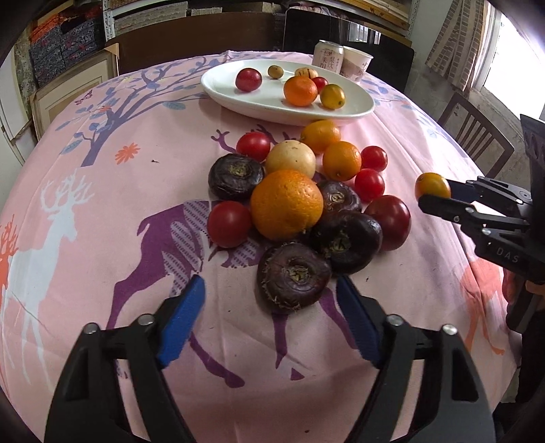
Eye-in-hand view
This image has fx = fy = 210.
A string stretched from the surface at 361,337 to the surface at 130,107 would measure 387 millimetres.
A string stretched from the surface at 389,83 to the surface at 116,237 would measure 1614 millimetres.
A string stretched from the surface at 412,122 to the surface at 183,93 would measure 407 millimetres.
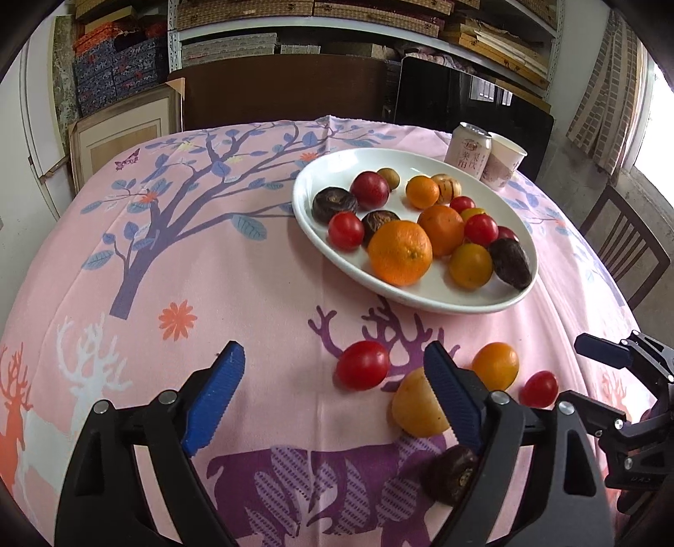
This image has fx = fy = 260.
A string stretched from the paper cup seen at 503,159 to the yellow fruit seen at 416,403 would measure 377 millimetres.
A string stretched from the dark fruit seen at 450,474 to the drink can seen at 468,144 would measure 379 millimetres.
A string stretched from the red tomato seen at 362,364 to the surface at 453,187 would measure 225 millimetres.
